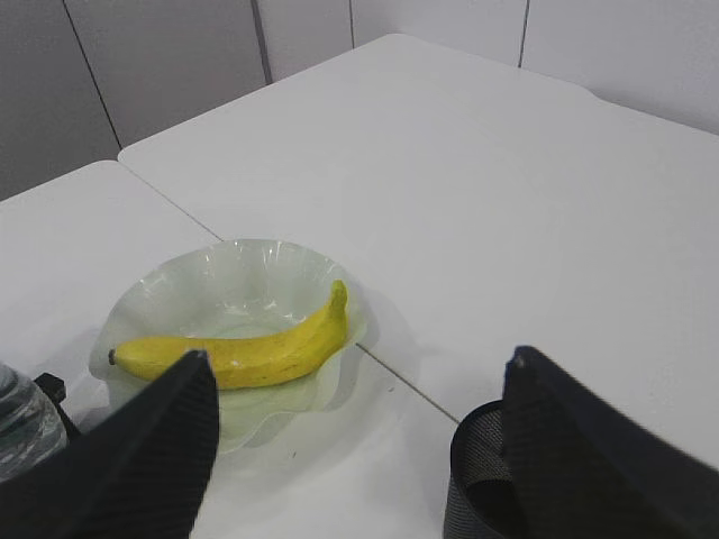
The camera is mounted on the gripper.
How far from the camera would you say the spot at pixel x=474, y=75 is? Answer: 0.939 m.
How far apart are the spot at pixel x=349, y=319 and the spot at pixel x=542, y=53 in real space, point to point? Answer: I'd say 0.657 m.
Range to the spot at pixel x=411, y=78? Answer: That's 0.947 m.
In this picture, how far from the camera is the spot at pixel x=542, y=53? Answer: The depth is 0.908 m.
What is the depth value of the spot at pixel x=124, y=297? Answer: Its depth is about 0.489 m.
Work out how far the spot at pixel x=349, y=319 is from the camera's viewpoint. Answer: 0.466 m from the camera.
